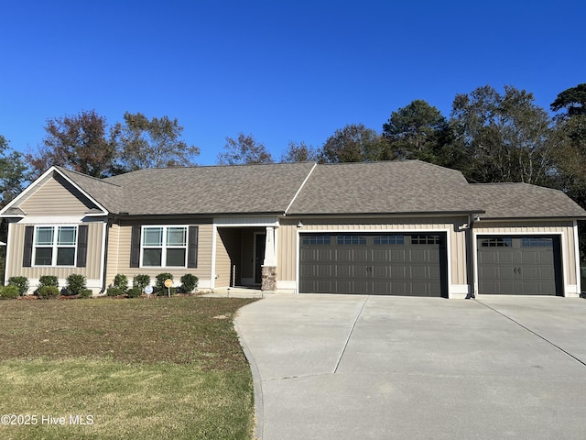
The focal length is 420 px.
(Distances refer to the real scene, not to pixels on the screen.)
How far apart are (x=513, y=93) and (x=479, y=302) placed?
2252cm

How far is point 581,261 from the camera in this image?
20469mm

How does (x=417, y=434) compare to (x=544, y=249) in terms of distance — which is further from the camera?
(x=544, y=249)

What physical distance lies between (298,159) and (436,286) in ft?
78.4

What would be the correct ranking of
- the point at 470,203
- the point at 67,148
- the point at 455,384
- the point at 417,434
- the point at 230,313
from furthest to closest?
the point at 67,148
the point at 470,203
the point at 230,313
the point at 455,384
the point at 417,434

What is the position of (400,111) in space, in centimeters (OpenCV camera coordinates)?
(1168, -1178, 4509)

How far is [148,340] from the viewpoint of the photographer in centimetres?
734

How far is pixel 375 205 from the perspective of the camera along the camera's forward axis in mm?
15195

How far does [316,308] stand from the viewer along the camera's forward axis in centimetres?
1138

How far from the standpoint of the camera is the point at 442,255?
47.8 feet

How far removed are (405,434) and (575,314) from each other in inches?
353

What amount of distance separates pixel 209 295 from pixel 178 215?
3.39 m

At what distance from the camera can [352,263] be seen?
15242 millimetres

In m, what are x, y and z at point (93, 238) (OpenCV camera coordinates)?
(-7.46, 0.70, 15.55)

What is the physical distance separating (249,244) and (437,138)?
26.9 meters

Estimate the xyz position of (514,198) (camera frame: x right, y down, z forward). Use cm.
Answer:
(865, -84, 1623)

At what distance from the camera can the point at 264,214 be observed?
50.4 feet

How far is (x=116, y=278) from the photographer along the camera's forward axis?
610 inches

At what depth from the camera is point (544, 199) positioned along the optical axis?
15891 mm

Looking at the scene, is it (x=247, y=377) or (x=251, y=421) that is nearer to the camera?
(x=251, y=421)

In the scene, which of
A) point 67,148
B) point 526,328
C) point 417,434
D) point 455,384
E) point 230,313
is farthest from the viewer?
point 67,148

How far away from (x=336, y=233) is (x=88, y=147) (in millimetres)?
26709

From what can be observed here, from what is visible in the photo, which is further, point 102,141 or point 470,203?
point 102,141
